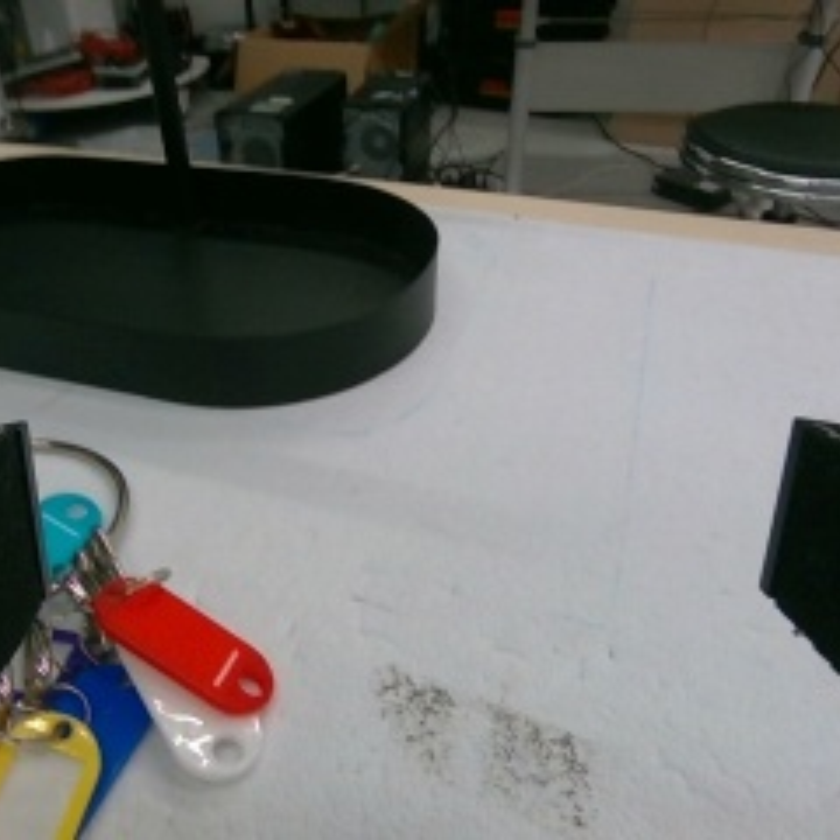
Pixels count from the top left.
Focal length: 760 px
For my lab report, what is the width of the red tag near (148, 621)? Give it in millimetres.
17 mm

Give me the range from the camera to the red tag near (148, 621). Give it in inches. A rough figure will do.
7 in

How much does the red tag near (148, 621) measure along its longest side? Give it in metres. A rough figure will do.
0.05 m

